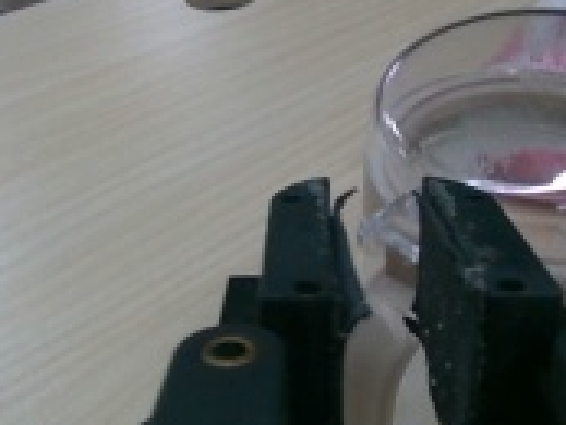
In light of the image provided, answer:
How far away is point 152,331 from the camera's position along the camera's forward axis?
0.25m

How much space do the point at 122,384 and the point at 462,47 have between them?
0.15 meters

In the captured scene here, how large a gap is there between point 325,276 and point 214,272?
0.629 ft

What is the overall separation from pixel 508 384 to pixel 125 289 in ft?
0.68

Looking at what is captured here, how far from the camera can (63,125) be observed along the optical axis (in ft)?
1.18

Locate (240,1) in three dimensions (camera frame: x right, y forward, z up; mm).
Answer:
(-28, 470, 140)

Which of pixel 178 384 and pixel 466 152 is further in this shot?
pixel 466 152

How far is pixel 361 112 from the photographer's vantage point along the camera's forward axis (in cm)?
35.2

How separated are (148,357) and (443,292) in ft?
0.56

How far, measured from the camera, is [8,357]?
24.5 cm

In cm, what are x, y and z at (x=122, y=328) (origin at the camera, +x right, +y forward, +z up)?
(-5.5, 25.2, -4.0)

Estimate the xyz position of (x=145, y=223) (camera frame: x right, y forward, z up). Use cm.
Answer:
(-5.6, 29.6, -0.4)

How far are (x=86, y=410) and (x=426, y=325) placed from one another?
0.16 meters

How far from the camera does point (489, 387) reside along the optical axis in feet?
0.26

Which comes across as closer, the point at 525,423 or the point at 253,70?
the point at 525,423

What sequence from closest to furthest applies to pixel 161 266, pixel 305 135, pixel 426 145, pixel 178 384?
pixel 178 384 < pixel 426 145 < pixel 161 266 < pixel 305 135

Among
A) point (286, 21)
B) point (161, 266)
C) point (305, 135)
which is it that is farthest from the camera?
point (286, 21)

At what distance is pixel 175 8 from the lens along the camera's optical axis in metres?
0.47

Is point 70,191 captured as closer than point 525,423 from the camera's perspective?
No

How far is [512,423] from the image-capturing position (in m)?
0.08

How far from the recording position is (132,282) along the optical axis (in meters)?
0.27

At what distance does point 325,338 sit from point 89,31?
0.41 meters

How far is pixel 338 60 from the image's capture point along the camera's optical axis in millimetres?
396
